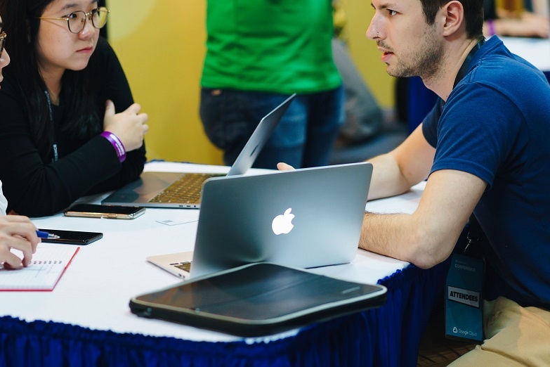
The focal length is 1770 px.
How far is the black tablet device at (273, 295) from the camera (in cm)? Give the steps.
Edge pixels: (129, 300), (385, 298)
Actual size parallel to the image plane ≈ 36.8 cm
Size in pixels = √((385 − 129)² + (300 − 298)²) = 256 px
Distance = focal length × actual size / size in pixels = 1770 × 36.8 / 256 = 254.4 cm
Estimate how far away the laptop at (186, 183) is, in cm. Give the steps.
Edge pixels: (102, 201), (291, 102)
Actual size parallel to the image plane ≈ 38.0 cm
Size in pixels = √((291 − 102)² + (201 − 102)²) = 213 px
Distance = focal length × actual size / size in pixels = 1770 × 38.0 / 213 = 315.8 cm
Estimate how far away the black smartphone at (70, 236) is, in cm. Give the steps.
Edge pixels: (37, 233), (102, 237)
Actual size parallel to the image plane ≈ 10.7 cm
Size in pixels = √((102 − 37)² + (237 − 233)²) = 65 px
Distance = focal length × actual size / size in pixels = 1770 × 10.7 / 65 = 291.4 cm
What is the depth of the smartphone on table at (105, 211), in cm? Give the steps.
Edge pixels: (66, 210), (143, 213)
Actual size parallel to the image plane ≈ 13.2 cm
Size in pixels = √((143 − 66)² + (213 − 210)²) = 77 px
Distance = focal length × actual size / size in pixels = 1770 × 13.2 / 77 = 303.4 cm
